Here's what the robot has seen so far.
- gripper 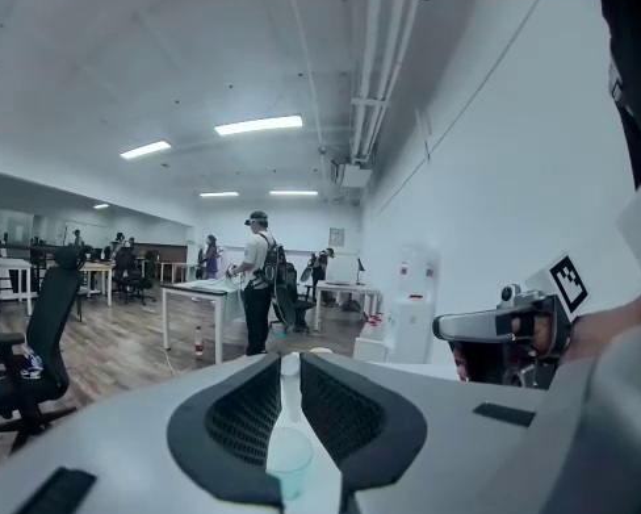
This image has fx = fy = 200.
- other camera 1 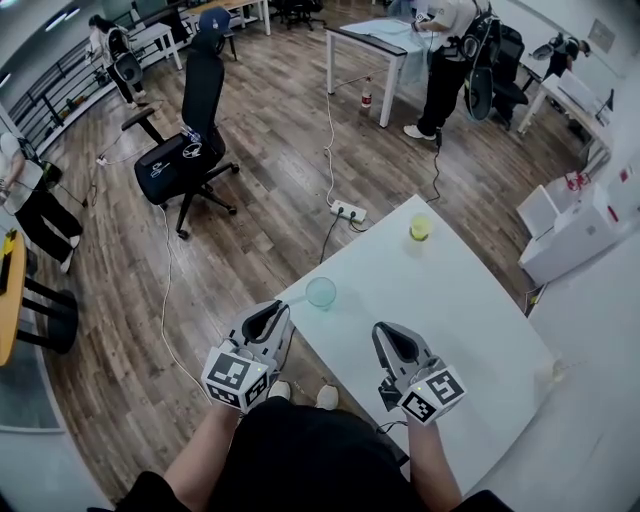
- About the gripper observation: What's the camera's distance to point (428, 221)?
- That's 1.74 m.
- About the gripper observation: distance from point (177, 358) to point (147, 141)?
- About 4.25 m, straight-line.
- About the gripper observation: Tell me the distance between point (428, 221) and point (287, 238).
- That's roughly 3.87 m.
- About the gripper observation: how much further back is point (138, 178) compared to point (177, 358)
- Close to 1.63 m.
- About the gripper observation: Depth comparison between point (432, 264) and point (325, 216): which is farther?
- My answer is point (325, 216).
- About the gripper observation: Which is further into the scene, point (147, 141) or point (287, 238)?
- Looks like point (287, 238).
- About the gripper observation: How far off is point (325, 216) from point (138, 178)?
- Best guess: 4.73 m.
